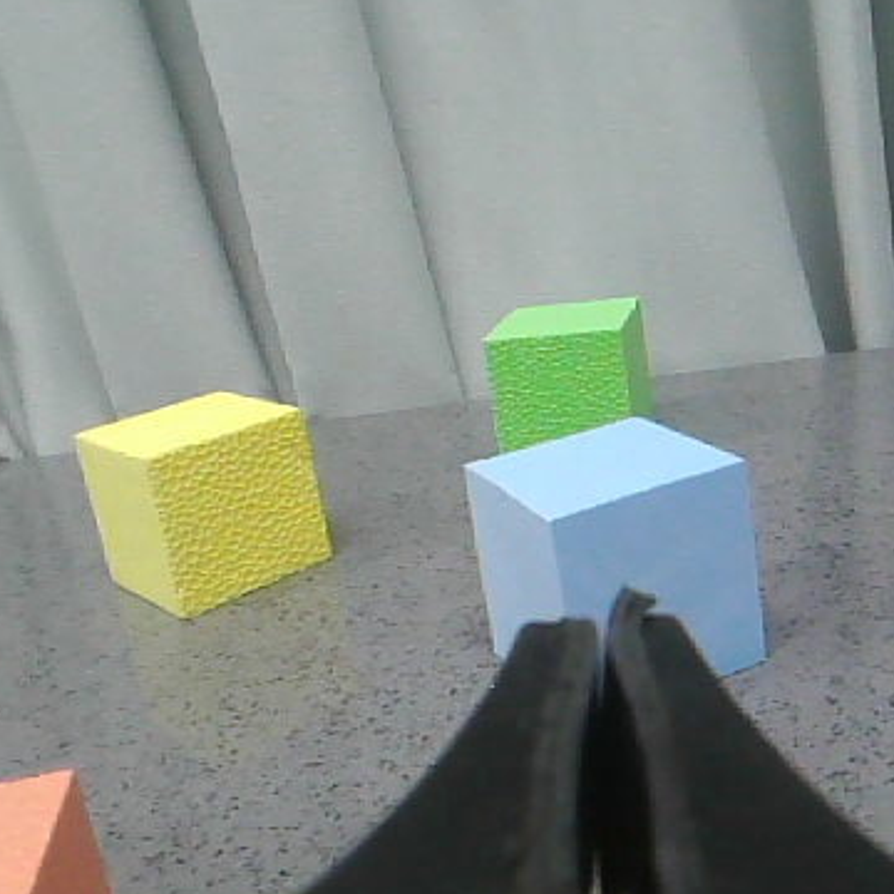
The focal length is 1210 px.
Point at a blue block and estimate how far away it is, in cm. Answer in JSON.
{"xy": [632, 505], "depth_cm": 31.3}
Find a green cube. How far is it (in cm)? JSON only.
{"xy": [564, 363], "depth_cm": 51.1}
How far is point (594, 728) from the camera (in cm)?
11.1
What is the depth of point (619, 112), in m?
0.63
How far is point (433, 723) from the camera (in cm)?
33.6
